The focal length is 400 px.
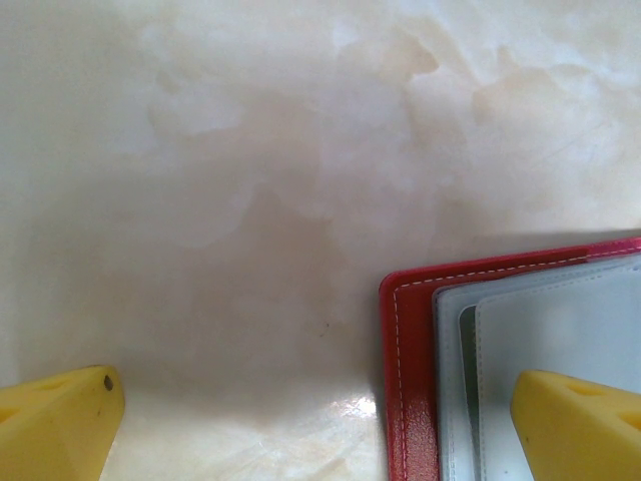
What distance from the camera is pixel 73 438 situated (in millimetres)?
77

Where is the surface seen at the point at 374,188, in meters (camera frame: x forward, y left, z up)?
(0.098, -0.015, 0.014)

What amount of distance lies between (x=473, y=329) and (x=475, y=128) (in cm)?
5.0

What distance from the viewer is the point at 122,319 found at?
0.304ft

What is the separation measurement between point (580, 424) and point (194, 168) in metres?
0.09

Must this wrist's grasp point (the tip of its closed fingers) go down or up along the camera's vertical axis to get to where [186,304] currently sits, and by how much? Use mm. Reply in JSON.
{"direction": "up", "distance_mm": 20}

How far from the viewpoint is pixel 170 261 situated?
9.2cm

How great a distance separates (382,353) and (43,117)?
3.81 inches

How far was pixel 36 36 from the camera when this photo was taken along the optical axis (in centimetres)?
8.2

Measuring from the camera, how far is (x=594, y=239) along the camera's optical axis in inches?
4.32

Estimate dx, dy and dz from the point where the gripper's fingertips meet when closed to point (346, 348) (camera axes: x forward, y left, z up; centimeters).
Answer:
(0.9, -0.8, 0.7)

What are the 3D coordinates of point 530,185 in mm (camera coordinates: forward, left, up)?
(104, -58, 15)

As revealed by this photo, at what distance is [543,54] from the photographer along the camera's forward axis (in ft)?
0.33

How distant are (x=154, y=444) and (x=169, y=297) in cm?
3.8

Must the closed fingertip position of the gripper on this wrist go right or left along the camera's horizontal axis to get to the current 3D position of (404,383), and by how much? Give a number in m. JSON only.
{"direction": "right", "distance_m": 0.022}

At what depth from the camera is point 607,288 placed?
10.0cm

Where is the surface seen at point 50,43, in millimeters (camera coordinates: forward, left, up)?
(82, 55, 42)

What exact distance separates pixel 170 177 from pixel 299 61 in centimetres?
4.0

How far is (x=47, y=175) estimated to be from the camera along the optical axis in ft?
0.28

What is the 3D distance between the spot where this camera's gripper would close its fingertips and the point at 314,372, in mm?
8

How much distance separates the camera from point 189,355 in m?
0.10
